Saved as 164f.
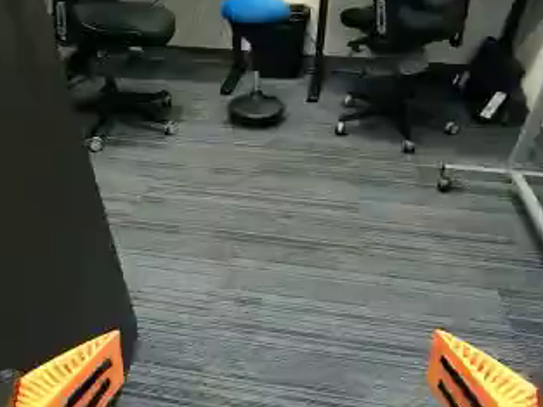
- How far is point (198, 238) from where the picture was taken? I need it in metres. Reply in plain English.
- About 1.53 metres.
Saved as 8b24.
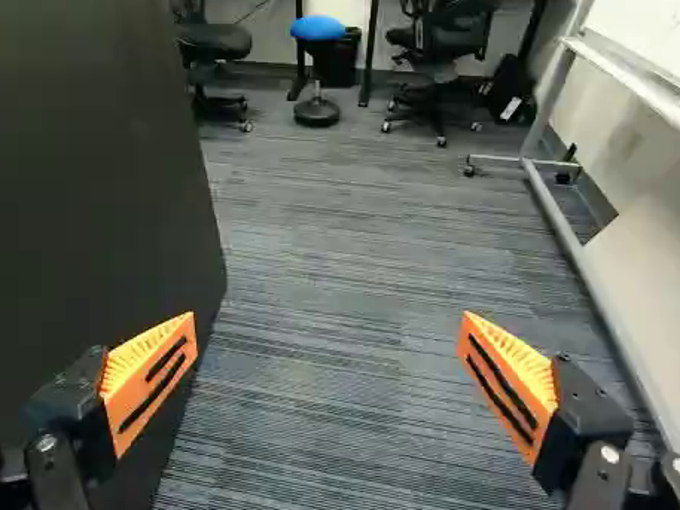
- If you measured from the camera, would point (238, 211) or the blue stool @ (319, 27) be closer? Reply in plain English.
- I'd say point (238, 211).
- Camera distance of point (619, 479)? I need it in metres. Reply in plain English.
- I'd say 0.10 metres.
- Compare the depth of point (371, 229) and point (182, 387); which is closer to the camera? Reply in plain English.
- The nearer one is point (182, 387).
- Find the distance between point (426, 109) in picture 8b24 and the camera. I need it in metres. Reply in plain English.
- The depth is 2.43 metres.
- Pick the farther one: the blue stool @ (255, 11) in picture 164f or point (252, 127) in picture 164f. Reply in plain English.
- I think point (252, 127) in picture 164f.
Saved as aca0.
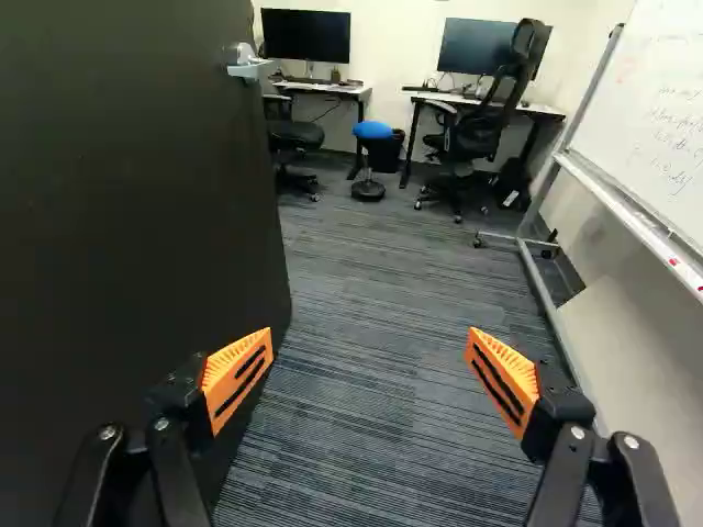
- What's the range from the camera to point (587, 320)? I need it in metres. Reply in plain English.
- Maybe 1.19 metres.
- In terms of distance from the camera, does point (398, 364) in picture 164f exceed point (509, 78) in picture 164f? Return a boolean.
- false
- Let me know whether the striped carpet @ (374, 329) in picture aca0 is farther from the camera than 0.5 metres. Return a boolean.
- true
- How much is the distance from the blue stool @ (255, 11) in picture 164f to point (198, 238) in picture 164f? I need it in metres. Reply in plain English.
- Around 1.12 metres, point to point.
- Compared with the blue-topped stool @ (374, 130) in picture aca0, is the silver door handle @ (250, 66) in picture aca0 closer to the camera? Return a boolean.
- true
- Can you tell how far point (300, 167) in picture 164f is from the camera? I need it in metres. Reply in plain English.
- Maybe 1.98 metres.
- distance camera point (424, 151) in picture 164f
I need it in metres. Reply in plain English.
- Roughly 2.13 metres from the viewpoint.
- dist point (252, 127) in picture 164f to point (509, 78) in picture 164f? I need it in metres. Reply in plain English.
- Just about 1.42 metres.
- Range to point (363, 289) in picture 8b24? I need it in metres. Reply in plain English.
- I'd say 1.32 metres.
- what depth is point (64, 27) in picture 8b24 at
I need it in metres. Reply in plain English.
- Estimated at 0.42 metres.
